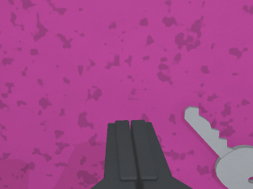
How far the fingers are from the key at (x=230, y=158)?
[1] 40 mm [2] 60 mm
[2] 60 mm

